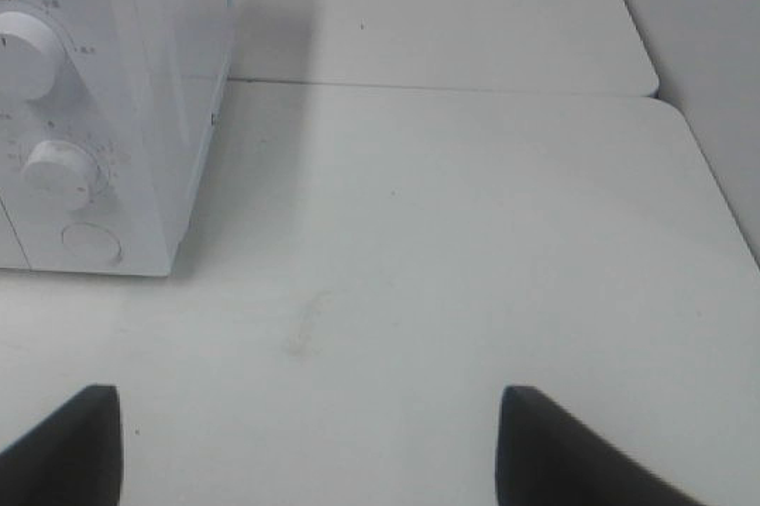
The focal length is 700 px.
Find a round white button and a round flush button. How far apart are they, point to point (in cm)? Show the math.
Round white button: at (21, 55), depth ≈ 32.3 cm
Round flush button: at (90, 243), depth ≈ 43.5 cm
Gap in the image plane ≈ 8.4 cm
Depth gap = 43.5 - 32.3 = 11.2 cm
Total distance = sqrt(gap in the image plane^2 + depth gap^2) = sqrt(8.4^2 + 11.2^2) = 14.0 cm
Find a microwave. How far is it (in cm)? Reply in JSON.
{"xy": [44, 79], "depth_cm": 33.2}
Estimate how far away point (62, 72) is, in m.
0.347
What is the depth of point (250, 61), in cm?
65.7
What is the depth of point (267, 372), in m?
0.426
